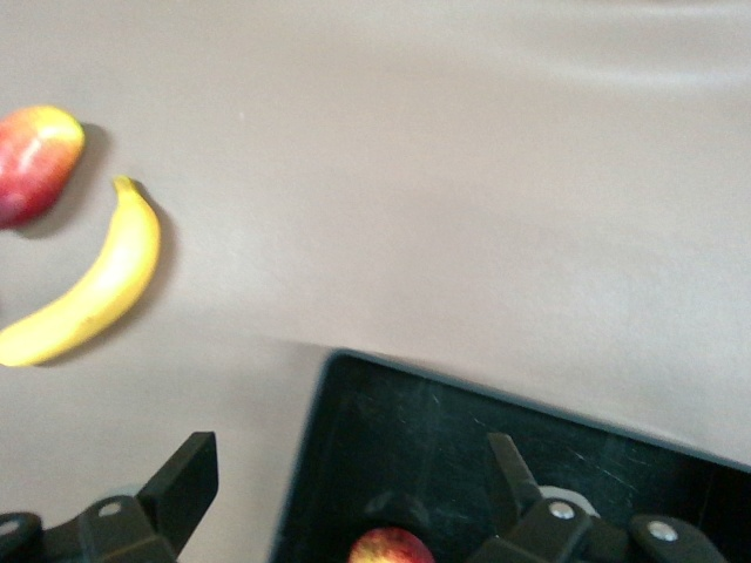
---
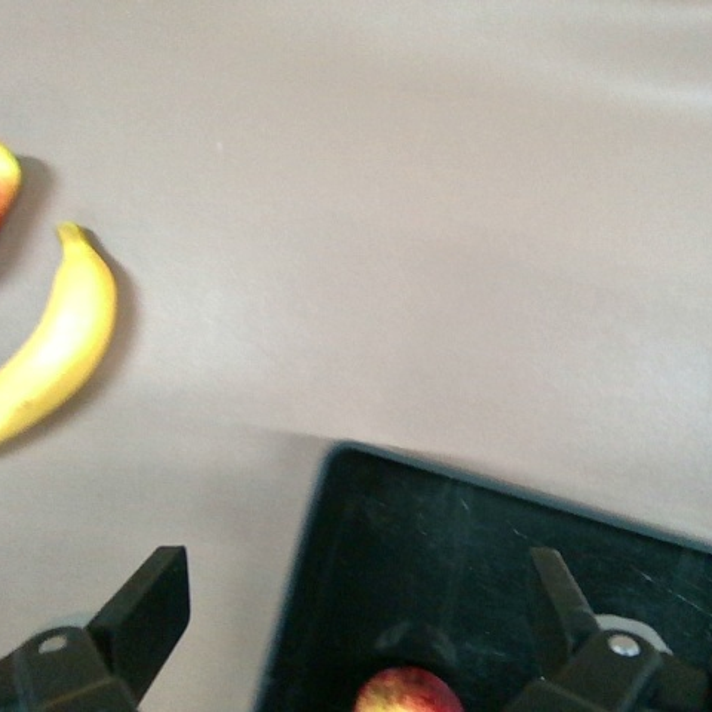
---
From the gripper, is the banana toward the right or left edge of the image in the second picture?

left

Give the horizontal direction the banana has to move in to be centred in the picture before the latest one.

right

